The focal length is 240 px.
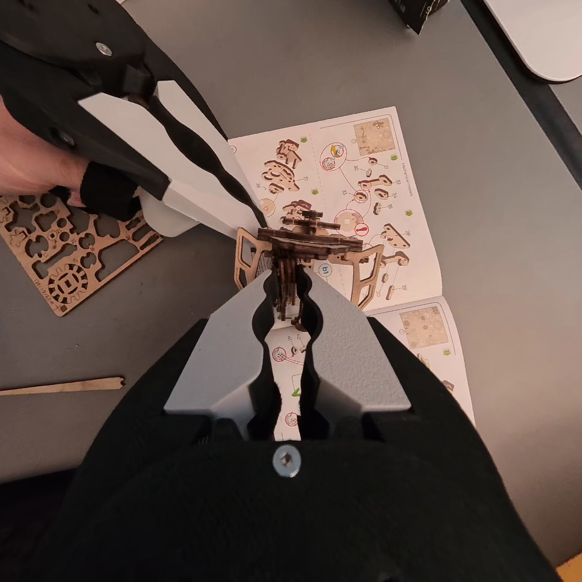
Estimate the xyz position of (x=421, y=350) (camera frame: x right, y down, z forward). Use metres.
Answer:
(0.094, 0.043, 0.176)

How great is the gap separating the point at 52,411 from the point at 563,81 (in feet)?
1.513

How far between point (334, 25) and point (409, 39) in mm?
61

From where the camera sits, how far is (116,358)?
0.182 m

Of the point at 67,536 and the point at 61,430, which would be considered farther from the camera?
the point at 61,430

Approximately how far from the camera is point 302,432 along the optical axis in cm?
17.4

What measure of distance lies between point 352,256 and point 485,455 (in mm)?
103

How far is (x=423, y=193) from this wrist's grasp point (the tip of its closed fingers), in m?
0.125

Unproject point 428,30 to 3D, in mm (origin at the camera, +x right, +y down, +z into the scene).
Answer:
(111, -209, 196)

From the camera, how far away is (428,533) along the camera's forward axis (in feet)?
0.135

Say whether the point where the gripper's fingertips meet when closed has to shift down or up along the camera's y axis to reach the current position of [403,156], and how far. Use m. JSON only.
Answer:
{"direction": "up", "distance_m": 0.091}

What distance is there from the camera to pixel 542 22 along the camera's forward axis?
19.1cm

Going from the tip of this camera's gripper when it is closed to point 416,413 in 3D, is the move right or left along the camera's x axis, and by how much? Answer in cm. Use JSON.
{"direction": "right", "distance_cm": 3.4}

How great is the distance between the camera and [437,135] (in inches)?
7.49

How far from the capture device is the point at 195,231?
7.43 inches

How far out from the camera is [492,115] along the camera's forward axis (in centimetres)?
19.1

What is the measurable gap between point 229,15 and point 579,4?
27.8 cm

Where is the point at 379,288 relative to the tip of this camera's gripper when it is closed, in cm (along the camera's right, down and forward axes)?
(6.7, 1.1, 2.7)

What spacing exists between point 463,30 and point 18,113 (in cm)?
29.7

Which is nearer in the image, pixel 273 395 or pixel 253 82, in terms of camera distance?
pixel 273 395

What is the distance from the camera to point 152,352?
0.182m

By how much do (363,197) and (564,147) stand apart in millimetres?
160

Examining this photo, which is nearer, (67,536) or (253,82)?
(67,536)

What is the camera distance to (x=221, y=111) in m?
0.195

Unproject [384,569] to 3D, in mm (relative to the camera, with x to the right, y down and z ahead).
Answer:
(14, 43, 38)
